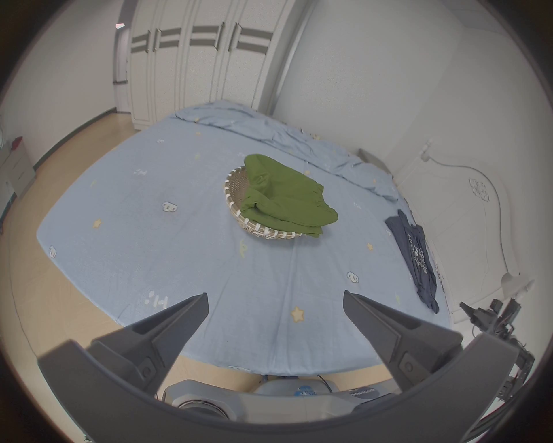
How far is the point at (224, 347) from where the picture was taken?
Somewhere near 230 mm.
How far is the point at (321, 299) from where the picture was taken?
Somewhere near 359 mm.
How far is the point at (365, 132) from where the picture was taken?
Somewhere near 1440 mm.
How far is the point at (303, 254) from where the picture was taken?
Somewhere near 426 mm.
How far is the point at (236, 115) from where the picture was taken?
Somewhere near 781 mm.
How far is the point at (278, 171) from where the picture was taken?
Somewhere near 457 mm.
